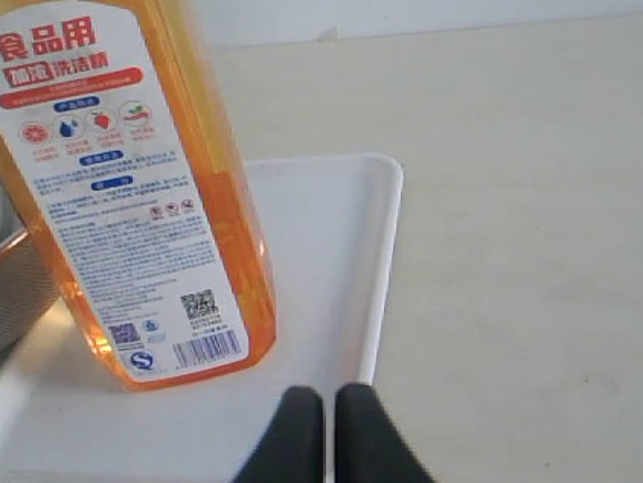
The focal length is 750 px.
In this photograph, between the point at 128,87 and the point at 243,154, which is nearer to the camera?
the point at 128,87

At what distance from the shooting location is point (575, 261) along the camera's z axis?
387 mm

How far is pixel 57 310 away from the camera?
42.6 centimetres

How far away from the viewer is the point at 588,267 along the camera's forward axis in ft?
1.25

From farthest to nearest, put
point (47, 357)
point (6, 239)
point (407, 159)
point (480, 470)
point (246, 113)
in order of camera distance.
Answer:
1. point (246, 113)
2. point (407, 159)
3. point (47, 357)
4. point (6, 239)
5. point (480, 470)

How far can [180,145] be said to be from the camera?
279 millimetres

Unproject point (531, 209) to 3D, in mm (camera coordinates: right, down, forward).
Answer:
(120, -18, 430)

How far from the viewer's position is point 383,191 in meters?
0.47

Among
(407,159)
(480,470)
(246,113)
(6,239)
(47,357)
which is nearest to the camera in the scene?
(480,470)

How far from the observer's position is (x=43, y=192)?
283mm

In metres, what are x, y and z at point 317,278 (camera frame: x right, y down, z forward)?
(-0.002, 0.020, 0.413)

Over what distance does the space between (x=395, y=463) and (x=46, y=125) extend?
0.711 ft

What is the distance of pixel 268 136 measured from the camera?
1.839 feet

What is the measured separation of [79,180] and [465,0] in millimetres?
456

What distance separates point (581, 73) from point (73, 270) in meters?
0.41

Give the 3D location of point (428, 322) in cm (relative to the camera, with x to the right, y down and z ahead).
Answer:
(5.3, 4.0, 37.0)

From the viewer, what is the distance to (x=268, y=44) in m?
0.71

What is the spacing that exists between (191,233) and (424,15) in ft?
1.42

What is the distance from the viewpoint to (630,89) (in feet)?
1.71

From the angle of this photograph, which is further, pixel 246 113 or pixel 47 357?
pixel 246 113

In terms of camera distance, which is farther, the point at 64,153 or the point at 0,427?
the point at 0,427

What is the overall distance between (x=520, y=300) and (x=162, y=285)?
0.572 feet

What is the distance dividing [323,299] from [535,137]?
0.20 metres
